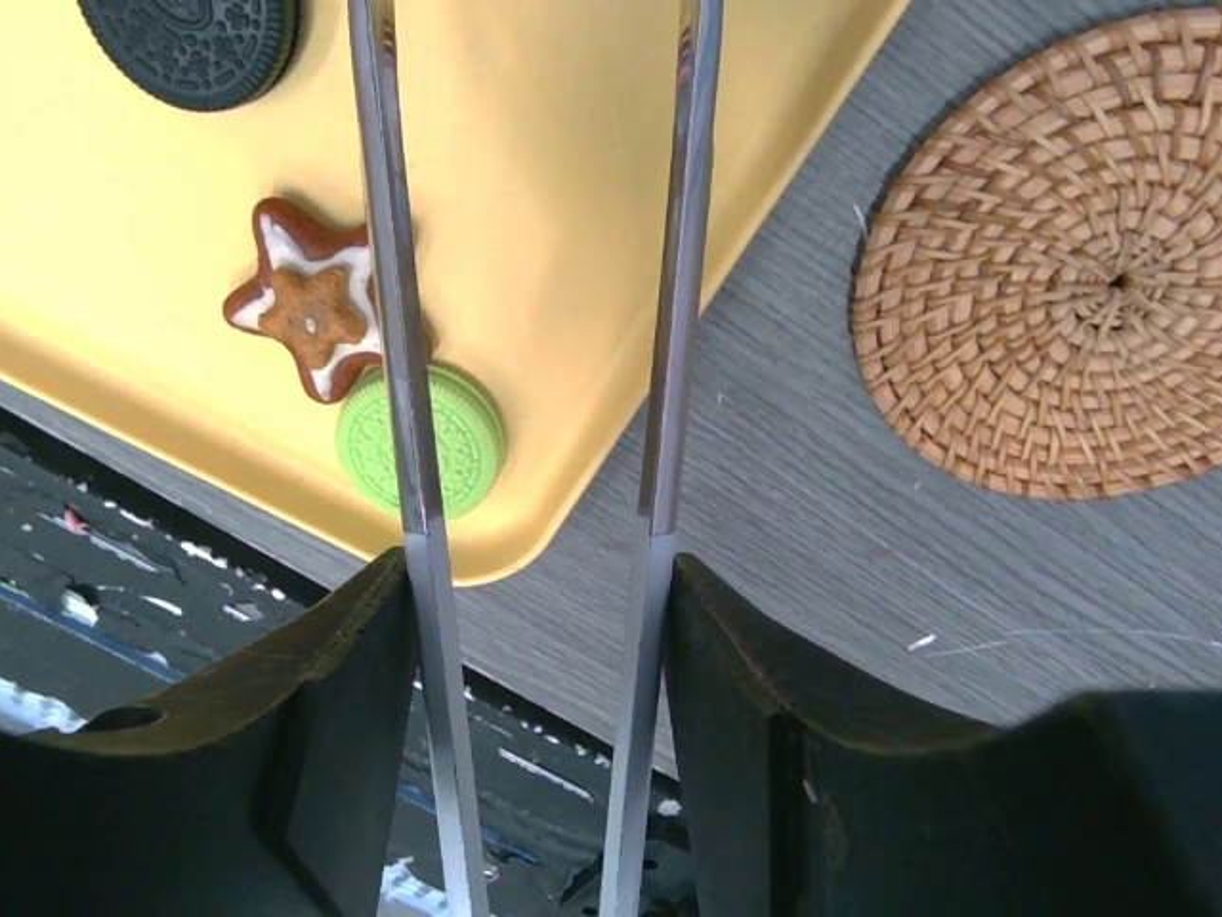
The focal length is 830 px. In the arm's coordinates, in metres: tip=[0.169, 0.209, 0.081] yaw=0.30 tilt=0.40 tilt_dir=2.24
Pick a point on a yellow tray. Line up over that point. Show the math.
Yellow tray: at (8, 205)
Where the gripper would land: (582, 408)
Gap right in the image ≈ -0.145 m
Gap up in the image ≈ 0.047 m
Image right, in the arm's axes = (cos(yaw), sin(yaw)) = (cos(0.30), sin(0.30)) = (0.955, 0.296)
Image up, in the arm's axes = (-sin(yaw), cos(yaw)) = (-0.296, 0.955)
Move = gap right × image right + gap up × image up = -0.145 × (0.955, 0.296) + 0.047 × (-0.296, 0.955) = (-0.152, 0.002) m
Target = tip + move = (0.169, 0.209) + (-0.152, 0.002) = (0.017, 0.211) m
Length of the move = √((-0.152)² + 0.002²) = 0.152 m
Lined up already (within 0.02 m)? 0.152 ≥ 0.02, so no
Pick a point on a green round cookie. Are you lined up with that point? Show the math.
Green round cookie: at (470, 440)
Where the gripper would land: (582, 408)
Gap right in the image ≈ -0.027 m
Gap up in the image ≈ -0.007 m
Image right, in the arm's axes = (cos(yaw), sin(yaw)) = (cos(0.30), sin(0.30)) = (0.955, 0.296)
Image up, in the arm's axes = (-sin(yaw), cos(yaw)) = (-0.296, 0.955)
Move = gap right × image right + gap up × image up = -0.027 × (0.955, 0.296) + (-0.007) × (-0.296, 0.955) = (-0.024, -0.015) m
Target = tip + move = (0.169, 0.209) + (-0.024, -0.015) = (0.145, 0.194) m
Length of the move = √((-0.024)² + (-0.015)²) = 0.028 m
Lined up (within 0.02 m)? 0.028 ≥ 0.02, so no
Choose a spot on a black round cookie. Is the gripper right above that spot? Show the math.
Black round cookie: at (201, 48)
Where the gripper would land: (582, 408)
Gap right in the image ≈ -0.078 m
Gap up in the image ≈ 0.082 m
Image right, in the arm's axes = (cos(yaw), sin(yaw)) = (cos(0.30), sin(0.30)) = (0.955, 0.296)
Image up, in the arm's axes = (-sin(yaw), cos(yaw)) = (-0.296, 0.955)
Move = gap right × image right + gap up × image up = -0.078 × (0.955, 0.296) + 0.082 × (-0.296, 0.955) = (-0.099, 0.055) m
Target = tip + move = (0.169, 0.209) + (-0.099, 0.055) = (0.070, 0.264) m
Length of the move = √((-0.099)² + 0.055²) = 0.113 m
Lined up (within 0.02 m)? 0.113 ≥ 0.02, so no
